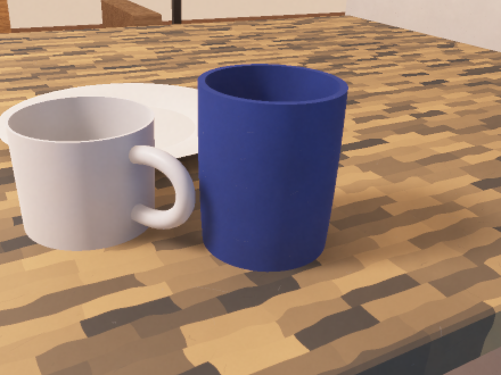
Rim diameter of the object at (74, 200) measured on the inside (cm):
7.6
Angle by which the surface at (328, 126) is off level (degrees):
90
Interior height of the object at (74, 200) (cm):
6.1
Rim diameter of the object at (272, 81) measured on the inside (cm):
6.9
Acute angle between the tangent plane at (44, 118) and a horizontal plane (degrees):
88
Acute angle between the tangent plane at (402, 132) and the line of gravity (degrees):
90
